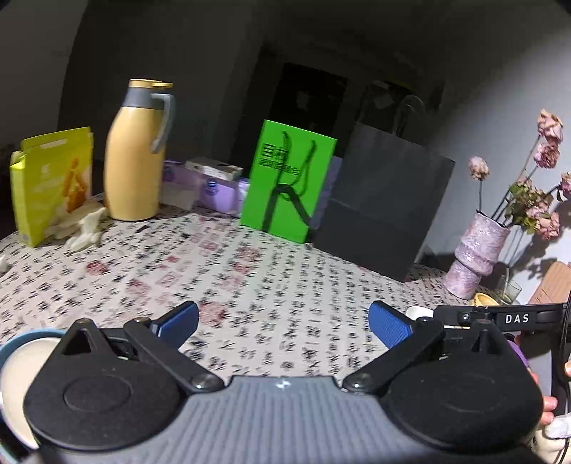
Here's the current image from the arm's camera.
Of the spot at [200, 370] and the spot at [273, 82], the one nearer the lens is the spot at [200, 370].
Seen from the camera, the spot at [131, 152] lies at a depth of 0.5 metres.
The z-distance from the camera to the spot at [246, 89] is 3.1 metres.
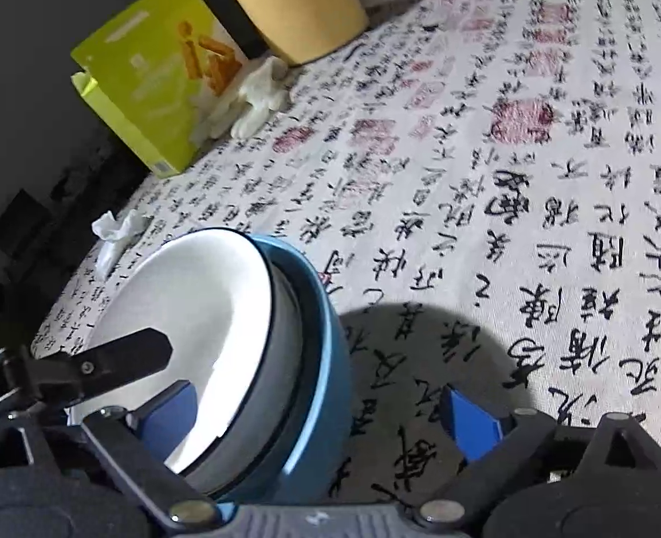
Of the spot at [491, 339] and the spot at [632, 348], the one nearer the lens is the spot at [632, 348].
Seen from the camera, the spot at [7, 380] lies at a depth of 0.1 metres.
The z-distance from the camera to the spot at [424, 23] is 0.4 metres.
